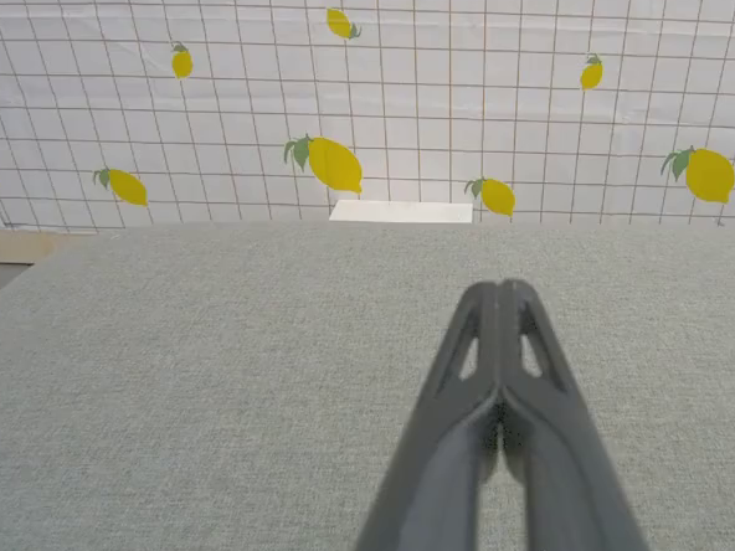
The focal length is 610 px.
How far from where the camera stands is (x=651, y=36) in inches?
30.43

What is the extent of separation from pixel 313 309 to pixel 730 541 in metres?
0.236

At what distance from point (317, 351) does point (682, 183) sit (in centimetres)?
77.8

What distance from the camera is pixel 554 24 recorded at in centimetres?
78.9

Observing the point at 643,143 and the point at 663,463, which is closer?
the point at 663,463

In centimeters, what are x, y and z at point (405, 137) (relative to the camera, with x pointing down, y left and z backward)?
(-21.0, -5.8, -91.5)

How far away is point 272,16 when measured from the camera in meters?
0.852

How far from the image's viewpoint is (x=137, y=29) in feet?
2.936

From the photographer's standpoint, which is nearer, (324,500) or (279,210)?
(324,500)

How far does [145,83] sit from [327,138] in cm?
27.0

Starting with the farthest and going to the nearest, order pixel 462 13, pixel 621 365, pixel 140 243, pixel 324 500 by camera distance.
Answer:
pixel 462 13 > pixel 140 243 > pixel 621 365 > pixel 324 500

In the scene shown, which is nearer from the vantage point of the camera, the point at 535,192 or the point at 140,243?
the point at 140,243

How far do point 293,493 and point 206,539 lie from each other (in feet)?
0.112

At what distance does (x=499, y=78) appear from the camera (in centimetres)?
84.1

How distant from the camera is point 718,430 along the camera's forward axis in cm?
24.1

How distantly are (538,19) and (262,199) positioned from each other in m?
0.508

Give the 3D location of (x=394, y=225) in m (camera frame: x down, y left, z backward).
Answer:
(-0.038, -0.020, -0.455)

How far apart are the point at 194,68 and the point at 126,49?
0.097m

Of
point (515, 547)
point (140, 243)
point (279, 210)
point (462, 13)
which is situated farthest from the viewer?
point (279, 210)

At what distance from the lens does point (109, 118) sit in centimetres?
98.0

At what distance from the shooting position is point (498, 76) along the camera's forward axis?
84.0 cm

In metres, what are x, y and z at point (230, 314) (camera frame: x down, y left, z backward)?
(0.022, 0.076, -0.363)

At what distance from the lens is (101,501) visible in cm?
26.2
